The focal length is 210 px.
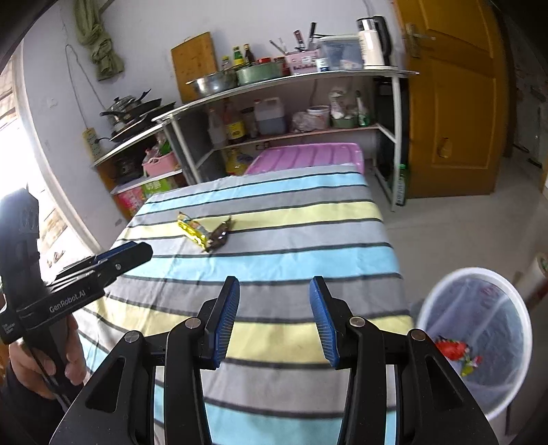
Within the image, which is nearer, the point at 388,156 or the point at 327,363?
the point at 327,363

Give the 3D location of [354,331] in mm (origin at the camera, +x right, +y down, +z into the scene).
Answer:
(32, 39, 71)

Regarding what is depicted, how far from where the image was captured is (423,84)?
60.6 centimetres

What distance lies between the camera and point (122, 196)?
3.863ft

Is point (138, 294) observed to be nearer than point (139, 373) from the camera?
No

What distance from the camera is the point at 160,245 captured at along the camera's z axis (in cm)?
37.4

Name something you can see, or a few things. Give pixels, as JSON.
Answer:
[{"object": "white plastic-lined bin", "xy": [480, 308]}]

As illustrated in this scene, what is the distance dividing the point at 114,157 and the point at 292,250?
1424 mm

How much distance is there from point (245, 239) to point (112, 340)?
0.278 m

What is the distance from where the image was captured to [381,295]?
20.5 cm

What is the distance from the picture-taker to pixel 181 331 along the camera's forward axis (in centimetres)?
7.0

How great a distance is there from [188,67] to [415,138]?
135.3 cm

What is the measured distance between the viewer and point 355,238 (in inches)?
10.92

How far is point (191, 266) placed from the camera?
1.022 ft

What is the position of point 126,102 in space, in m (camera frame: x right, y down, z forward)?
(-0.977, -0.855, 0.953)

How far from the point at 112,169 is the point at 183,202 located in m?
1.112

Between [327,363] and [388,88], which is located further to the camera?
[388,88]

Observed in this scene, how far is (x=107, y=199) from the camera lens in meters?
1.106
